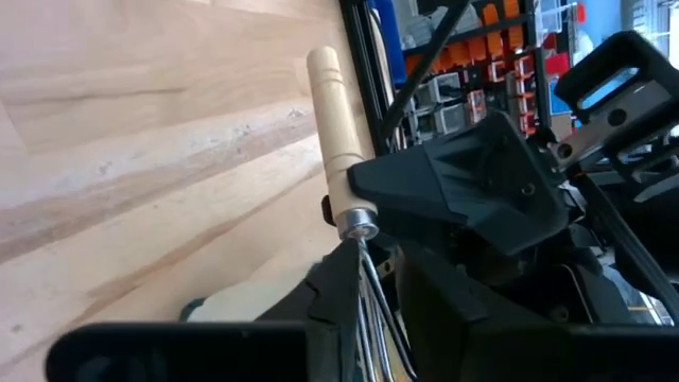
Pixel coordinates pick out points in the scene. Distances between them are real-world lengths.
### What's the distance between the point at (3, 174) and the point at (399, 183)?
approximately 19.0 cm

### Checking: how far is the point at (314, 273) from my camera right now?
approximately 8.0 cm

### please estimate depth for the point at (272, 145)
approximately 34.4 cm

